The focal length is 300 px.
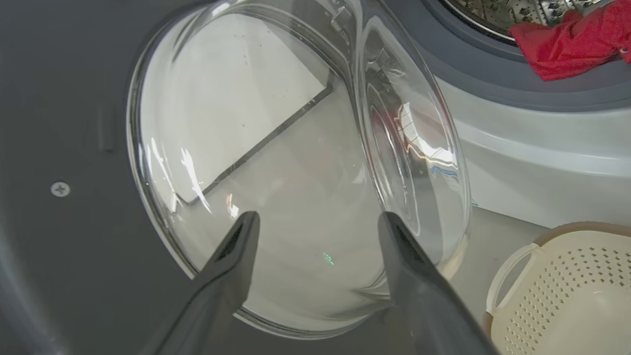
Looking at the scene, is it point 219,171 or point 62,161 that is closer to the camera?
point 62,161

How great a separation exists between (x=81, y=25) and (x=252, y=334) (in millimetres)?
204

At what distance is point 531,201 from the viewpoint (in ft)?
1.579

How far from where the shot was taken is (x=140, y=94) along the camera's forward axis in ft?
0.572

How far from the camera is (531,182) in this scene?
17.20 inches

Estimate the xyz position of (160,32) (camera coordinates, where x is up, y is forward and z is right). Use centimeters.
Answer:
(9.4, 19.7, -10.1)

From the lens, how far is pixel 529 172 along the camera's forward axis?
41.8cm

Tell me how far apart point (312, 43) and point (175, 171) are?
14.1 centimetres

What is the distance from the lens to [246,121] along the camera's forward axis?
20.0 cm

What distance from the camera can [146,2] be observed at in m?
0.199

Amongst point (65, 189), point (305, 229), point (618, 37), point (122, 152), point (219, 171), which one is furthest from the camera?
point (618, 37)

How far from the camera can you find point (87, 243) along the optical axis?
0.137 meters

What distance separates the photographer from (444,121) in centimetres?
26.8

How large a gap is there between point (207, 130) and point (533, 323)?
0.520 m

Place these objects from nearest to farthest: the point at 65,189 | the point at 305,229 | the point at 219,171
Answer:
the point at 65,189 < the point at 219,171 < the point at 305,229

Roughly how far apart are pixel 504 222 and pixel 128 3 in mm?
686

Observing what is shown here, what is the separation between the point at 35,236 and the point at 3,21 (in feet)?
0.357

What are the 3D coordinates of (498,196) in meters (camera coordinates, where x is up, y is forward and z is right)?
(-0.034, 0.540, 0.325)

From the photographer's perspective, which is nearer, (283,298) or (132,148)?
(132,148)

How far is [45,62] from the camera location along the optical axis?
0.149 m

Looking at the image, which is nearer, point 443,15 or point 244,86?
point 244,86

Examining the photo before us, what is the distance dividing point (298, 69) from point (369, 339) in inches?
8.80

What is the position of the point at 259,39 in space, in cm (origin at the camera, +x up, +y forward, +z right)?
(9.8, 21.9, -4.0)
